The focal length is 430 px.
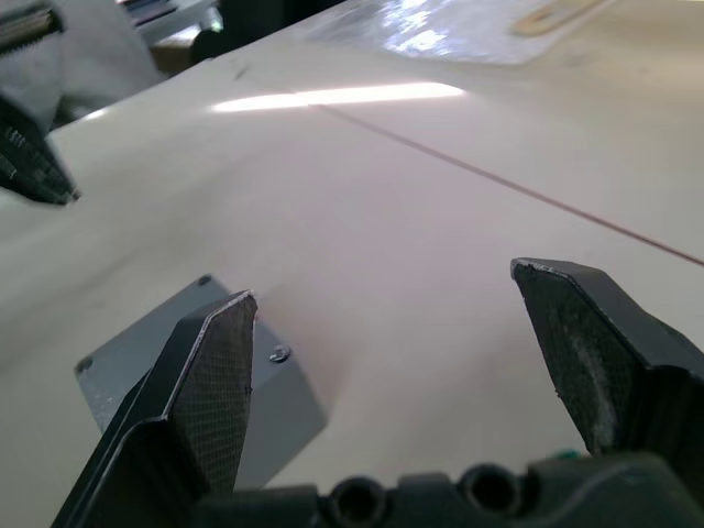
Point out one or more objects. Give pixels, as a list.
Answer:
- grey box (282, 408)
- bench (439, 221)

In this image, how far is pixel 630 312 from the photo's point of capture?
68 mm

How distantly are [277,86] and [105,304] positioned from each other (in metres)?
0.328

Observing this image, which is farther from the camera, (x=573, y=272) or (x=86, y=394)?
(x=86, y=394)

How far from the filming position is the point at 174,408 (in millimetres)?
62

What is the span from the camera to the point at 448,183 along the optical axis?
0.993ft

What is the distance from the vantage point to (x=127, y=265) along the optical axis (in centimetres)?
29.1

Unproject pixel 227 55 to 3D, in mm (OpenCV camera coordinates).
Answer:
(-191, -312, 651)

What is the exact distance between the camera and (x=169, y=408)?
0.061 m

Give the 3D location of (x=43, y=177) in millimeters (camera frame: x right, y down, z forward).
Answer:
(-138, -37, 190)

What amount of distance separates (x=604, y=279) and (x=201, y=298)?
0.517ft

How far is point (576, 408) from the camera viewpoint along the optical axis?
7.6cm

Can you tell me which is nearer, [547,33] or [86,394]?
[86,394]

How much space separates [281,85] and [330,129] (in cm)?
14.3

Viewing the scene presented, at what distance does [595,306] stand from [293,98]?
44.3 cm

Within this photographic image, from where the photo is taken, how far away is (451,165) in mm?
318

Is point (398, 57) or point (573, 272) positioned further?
point (398, 57)

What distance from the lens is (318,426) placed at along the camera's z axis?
18.4 centimetres
